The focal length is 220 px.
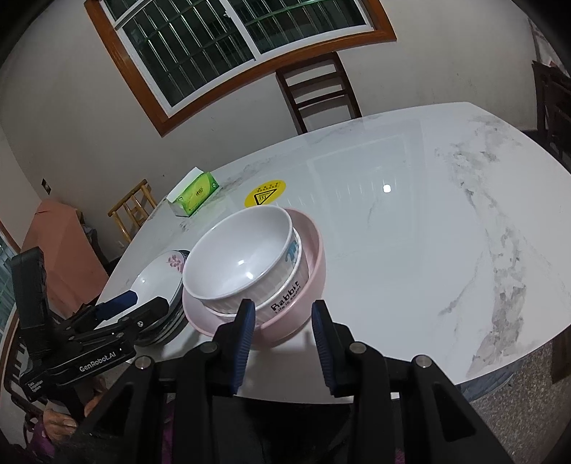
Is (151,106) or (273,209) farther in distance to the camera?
(151,106)

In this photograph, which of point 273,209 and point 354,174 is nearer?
point 273,209

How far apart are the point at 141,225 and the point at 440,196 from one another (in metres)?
1.792

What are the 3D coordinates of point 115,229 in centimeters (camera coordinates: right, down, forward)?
(-175.9, -6.0, 181.9)

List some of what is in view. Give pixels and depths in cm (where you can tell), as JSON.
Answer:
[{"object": "pink bowl", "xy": [315, 263]}, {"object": "white bowl", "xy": [242, 256], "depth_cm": 24.4}]

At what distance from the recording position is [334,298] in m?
0.229

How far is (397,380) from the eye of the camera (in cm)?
5.9

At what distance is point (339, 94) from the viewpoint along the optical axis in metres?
1.004

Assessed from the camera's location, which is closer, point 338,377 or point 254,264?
point 338,377

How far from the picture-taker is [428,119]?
1.479 ft

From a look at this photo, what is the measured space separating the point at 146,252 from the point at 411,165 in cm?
69.3

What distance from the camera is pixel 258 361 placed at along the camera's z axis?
208mm

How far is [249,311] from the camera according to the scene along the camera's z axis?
0.106 metres

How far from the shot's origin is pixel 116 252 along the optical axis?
207.7 cm

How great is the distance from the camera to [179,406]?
1.71 inches

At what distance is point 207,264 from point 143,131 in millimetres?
1508

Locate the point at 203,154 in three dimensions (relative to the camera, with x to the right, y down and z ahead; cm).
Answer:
(-52.8, -51.4, 132.2)

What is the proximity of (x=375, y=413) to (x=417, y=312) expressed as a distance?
0.170 meters
